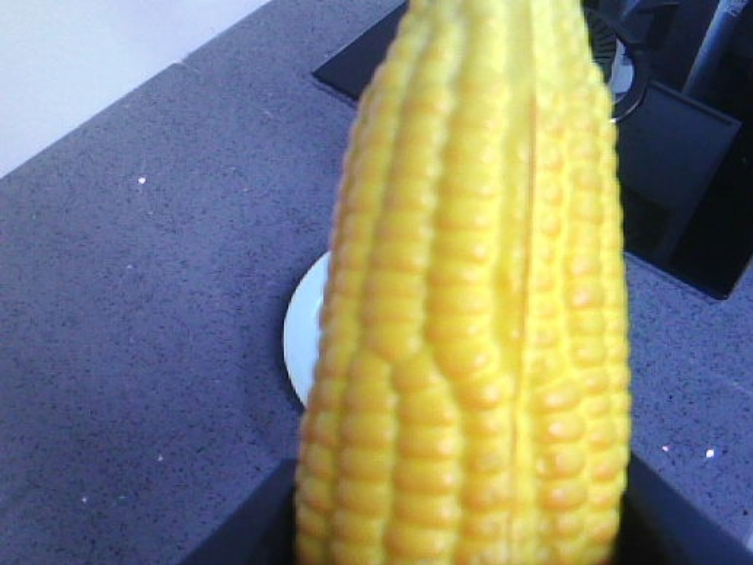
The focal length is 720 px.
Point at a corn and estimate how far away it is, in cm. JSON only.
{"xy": [463, 457], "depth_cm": 8.4}
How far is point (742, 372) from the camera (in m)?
0.51
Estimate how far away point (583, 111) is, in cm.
9.5
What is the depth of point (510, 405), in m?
0.09
